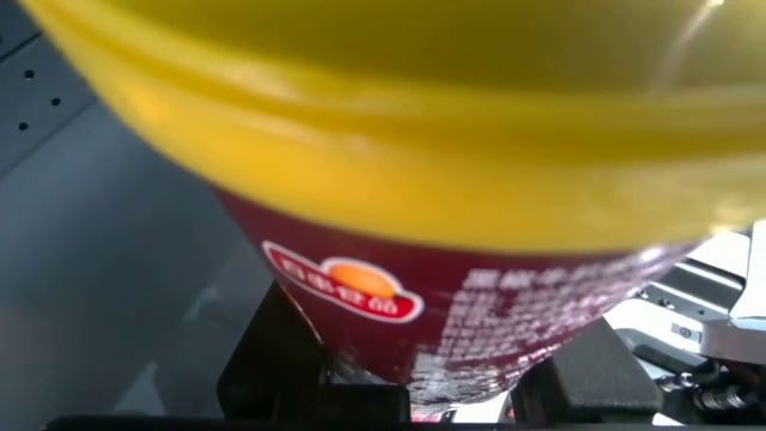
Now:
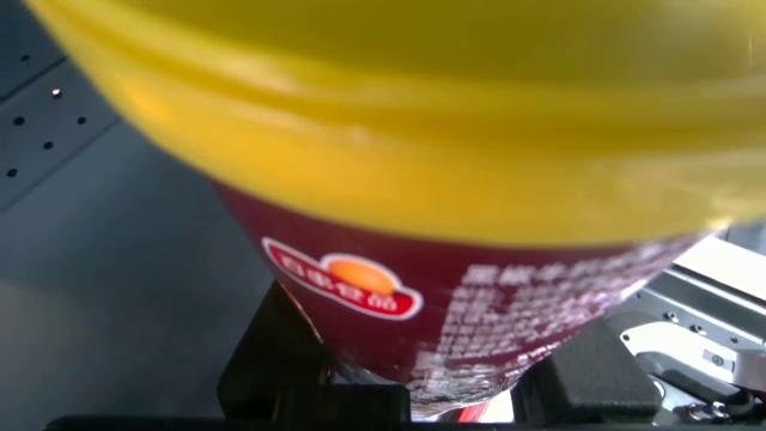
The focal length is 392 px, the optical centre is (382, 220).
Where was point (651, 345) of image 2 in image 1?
[624, 323]
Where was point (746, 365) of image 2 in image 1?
[712, 336]
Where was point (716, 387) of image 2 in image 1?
[684, 358]
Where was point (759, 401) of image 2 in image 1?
[725, 369]
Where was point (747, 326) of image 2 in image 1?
[713, 297]
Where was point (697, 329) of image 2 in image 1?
[665, 304]
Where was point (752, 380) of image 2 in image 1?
[718, 349]
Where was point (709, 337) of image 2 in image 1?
[676, 310]
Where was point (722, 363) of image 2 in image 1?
[689, 335]
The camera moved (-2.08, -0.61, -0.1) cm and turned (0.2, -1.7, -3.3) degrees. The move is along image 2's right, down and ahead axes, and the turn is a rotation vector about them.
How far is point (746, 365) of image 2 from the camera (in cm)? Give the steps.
In image 1: (712, 336)
Lens distortion: small
Corrected for the turn = (712, 336) rotated by (-0.2, 1.7, 3.3) degrees = (725, 360)
Disparity in x = 725 - 746 = -21 px
Pixels from centre = 725 - 382 = 343 px
Depth = (focal length · move right - pixels from centre · move ahead) / disparity = (392 · (-2.08) - 343 · (-0.1)) / (-21) = (-815.36 - (-34.3)) / (-21) = -781.06 / (-21) = 37.2 cm
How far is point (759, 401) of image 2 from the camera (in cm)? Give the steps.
In image 1: (725, 369)
Lens distortion: small
Corrected for the turn = (725, 369) rotated by (-0.2, 1.7, 3.3) degrees = (737, 395)
Disparity in x = 737 - 759 = -22 px
Pixels from centre = 737 - 382 = 355 px
Depth = (focal length · move right - pixels from centre · move ahead) / disparity = (392 · (-2.08) - 355 · (-0.1)) / (-22) = (-815.36 - (-35.5)) / (-22) = -779.86 / (-22) = 35.4 cm
